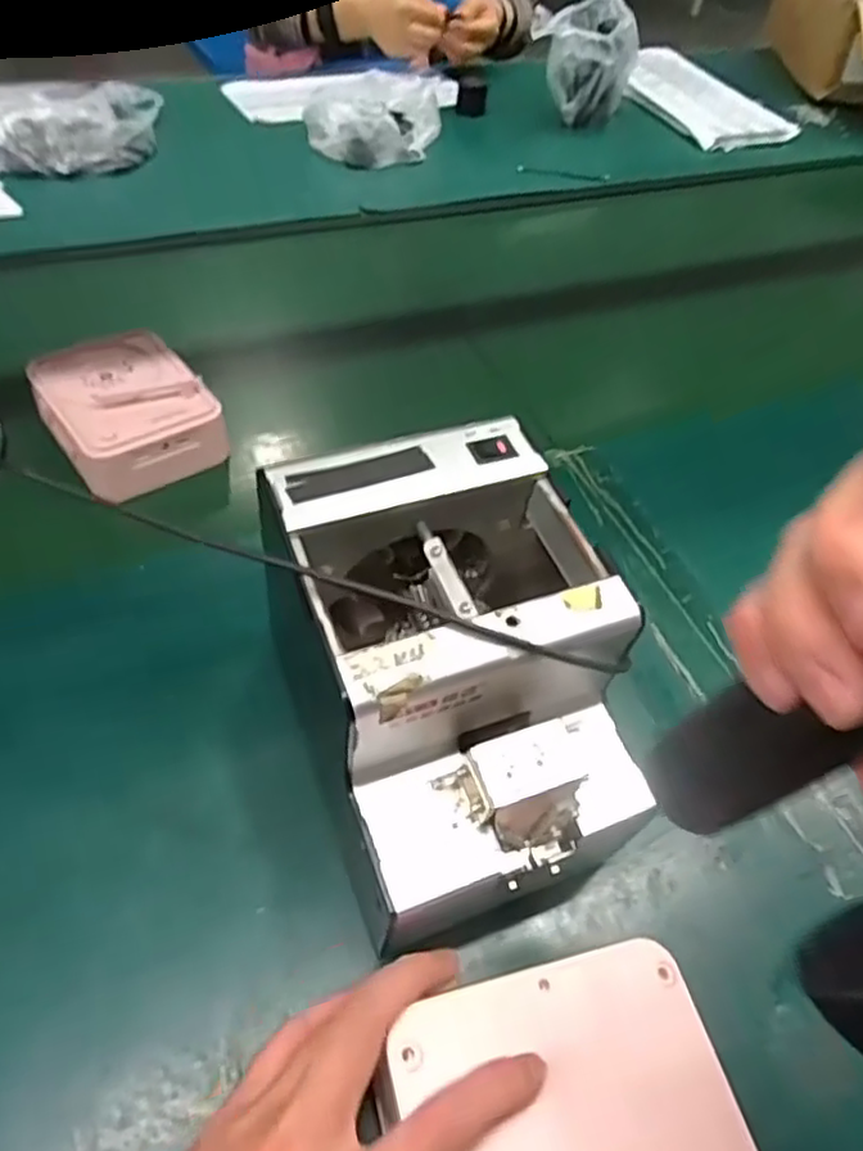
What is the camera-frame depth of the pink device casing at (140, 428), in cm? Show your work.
Opposite edges: (54, 439), (203, 382)
True span parallel to the image plane ≈ 11.4 cm
Apparent span = √((203 − 54)² + (439 − 382)²) = 160 px
Focal length ≈ 760 px
Depth = focal length × true span / apparent span = 760 × 11.4 / 160 = 54.1 cm
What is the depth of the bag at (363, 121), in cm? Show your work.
Opposite edges: (302, 118), (440, 118)
True span parallel to the image plane ≈ 16.7 cm
Apparent span = 440 − 302 = 138 px
Depth = focal length × true span / apparent span = 760 × 16.7 / 138 = 92.0 cm
